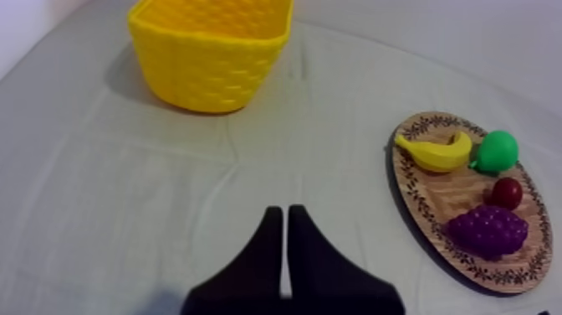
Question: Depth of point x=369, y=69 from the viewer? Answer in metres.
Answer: About 0.583 m

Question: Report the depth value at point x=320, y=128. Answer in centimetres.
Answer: About 44.0 cm

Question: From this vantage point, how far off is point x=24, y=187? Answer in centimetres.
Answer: About 28.5 cm

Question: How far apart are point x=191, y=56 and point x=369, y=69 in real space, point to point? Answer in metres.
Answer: About 0.371 m

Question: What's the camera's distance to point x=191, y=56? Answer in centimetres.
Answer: About 32.9 cm

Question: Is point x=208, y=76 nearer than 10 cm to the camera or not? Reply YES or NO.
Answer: NO

